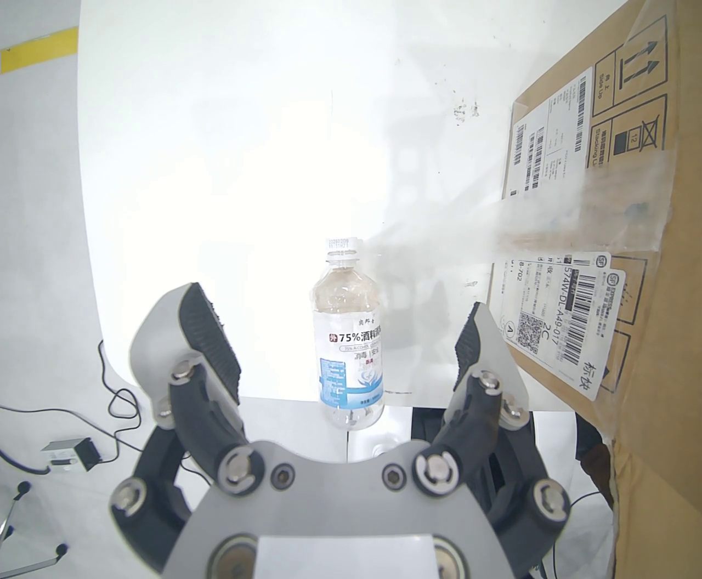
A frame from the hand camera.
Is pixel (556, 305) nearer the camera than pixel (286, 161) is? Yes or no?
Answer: Yes
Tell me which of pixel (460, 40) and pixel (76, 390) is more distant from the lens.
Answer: Pixel (76, 390)
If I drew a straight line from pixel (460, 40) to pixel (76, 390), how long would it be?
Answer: 159.2 cm
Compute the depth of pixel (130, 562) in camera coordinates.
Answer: 120.3 cm
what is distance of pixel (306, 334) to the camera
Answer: 29.7 cm
